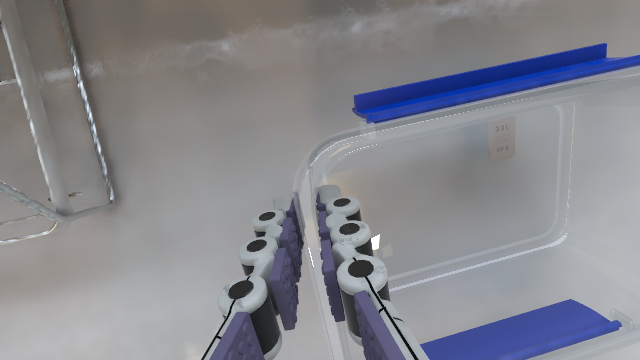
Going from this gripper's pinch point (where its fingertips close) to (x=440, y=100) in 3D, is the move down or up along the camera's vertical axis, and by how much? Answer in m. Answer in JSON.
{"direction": "up", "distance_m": 0.060}

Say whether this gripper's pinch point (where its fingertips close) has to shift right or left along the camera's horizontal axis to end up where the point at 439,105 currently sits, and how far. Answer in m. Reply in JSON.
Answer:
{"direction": "right", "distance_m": 0.063}

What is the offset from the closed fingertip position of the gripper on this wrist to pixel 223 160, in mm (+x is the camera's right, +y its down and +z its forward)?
(-77, -38, 108)

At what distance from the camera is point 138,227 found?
0.826ft

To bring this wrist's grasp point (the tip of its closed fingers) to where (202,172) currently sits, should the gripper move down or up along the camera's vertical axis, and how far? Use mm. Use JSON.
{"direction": "up", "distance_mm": 28}

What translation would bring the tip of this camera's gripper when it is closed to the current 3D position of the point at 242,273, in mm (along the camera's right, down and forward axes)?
(-63, 60, 114)

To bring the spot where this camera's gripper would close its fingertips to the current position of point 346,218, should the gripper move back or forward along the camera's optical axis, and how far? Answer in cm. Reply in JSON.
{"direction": "back", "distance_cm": 1.9}

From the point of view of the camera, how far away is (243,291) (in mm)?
89

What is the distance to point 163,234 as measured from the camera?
254 mm

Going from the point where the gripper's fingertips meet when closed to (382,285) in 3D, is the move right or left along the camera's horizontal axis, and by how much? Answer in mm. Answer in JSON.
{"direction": "right", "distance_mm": 23}

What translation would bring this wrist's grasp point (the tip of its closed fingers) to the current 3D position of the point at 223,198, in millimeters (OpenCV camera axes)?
(-78, -5, 110)

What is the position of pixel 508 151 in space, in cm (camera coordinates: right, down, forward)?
(15.5, -2.3, 24.7)

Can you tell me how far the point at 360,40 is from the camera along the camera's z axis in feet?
0.863

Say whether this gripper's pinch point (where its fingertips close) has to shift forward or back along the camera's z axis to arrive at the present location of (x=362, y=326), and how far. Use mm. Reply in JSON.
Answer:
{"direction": "back", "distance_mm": 71}

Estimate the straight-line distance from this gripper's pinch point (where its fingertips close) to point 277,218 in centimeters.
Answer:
2.1

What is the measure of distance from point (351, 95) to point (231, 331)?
0.224 m

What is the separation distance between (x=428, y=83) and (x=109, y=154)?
0.248 metres

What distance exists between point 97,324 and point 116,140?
15.5cm

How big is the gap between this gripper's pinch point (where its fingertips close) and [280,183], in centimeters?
11.9

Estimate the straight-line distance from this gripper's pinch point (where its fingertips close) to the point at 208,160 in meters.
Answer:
0.144
